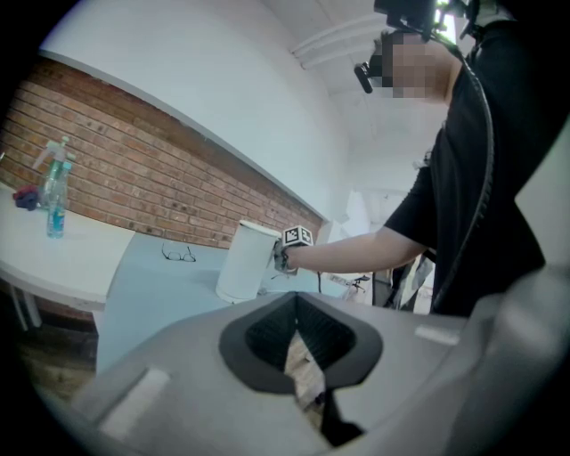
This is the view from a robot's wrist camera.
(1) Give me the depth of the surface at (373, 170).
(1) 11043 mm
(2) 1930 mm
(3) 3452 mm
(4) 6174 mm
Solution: (2) 1930 mm
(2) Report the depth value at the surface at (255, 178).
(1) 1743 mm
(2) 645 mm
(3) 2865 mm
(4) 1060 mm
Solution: (4) 1060 mm
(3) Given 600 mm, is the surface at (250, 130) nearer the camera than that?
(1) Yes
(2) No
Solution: (2) No
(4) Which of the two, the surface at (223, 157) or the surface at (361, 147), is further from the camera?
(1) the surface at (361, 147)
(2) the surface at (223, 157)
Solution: (1) the surface at (361, 147)
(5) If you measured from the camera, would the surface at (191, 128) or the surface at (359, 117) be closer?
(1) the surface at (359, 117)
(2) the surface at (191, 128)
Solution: (2) the surface at (191, 128)
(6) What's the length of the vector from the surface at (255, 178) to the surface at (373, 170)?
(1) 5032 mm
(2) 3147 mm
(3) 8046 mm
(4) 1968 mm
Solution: (4) 1968 mm
